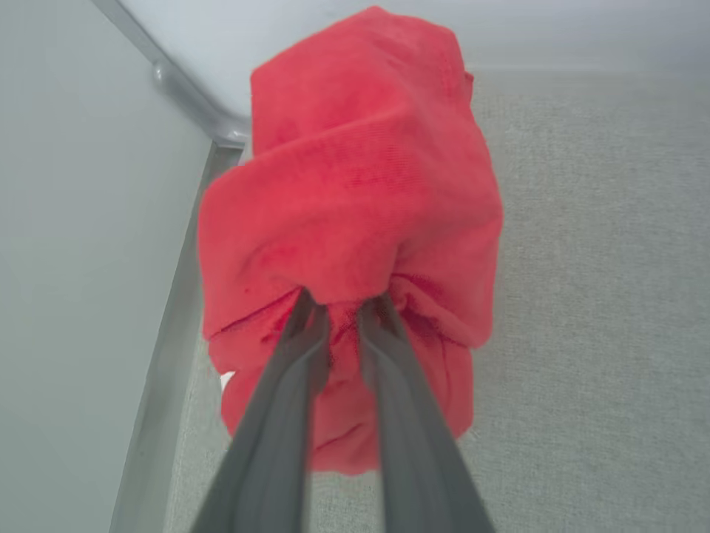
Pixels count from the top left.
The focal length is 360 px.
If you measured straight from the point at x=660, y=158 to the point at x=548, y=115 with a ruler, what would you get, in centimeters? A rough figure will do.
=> 9 centimeters
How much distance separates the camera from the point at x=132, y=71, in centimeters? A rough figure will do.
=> 49 centimeters
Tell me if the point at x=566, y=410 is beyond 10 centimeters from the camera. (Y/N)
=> Y
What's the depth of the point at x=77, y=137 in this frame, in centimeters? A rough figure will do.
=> 44 centimeters
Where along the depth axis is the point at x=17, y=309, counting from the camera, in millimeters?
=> 417 millimeters
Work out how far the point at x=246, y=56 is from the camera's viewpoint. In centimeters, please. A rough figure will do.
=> 53 centimeters
